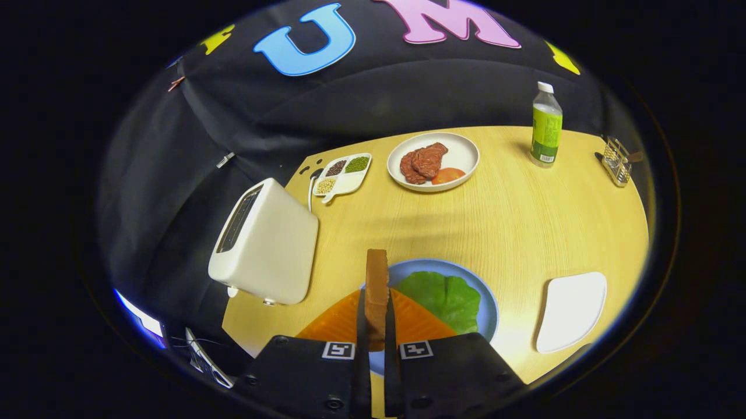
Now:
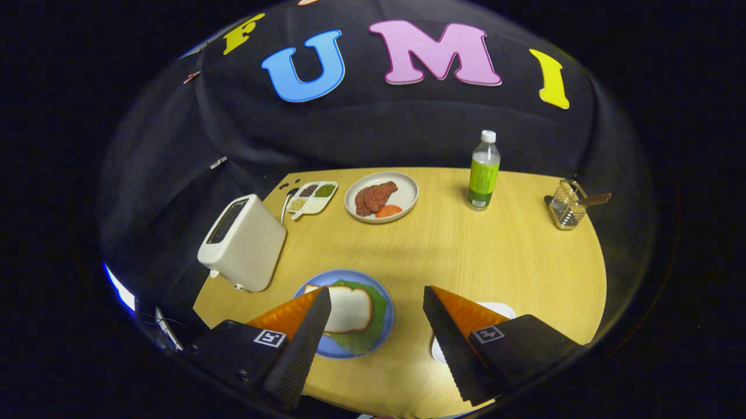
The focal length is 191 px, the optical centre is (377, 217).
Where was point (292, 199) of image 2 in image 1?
[318, 181]
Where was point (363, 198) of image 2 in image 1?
[411, 164]
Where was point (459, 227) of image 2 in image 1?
[534, 188]
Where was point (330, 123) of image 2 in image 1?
[348, 91]
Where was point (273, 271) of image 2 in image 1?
[310, 272]
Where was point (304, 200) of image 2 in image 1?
[333, 179]
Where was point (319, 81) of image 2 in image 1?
[326, 49]
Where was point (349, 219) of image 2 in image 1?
[399, 191]
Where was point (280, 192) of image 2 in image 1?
[301, 177]
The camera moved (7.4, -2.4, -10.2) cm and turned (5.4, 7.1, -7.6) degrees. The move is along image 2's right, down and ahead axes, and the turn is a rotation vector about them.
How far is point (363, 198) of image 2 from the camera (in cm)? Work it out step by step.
Same point in image 1: (411, 164)
Lens distortion: too large to triangulate
Depth by eye ≈ 49.2 cm
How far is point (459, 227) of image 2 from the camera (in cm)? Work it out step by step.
Same point in image 1: (534, 188)
Lens distortion: too large to triangulate
Depth by eye ≈ 39.7 cm
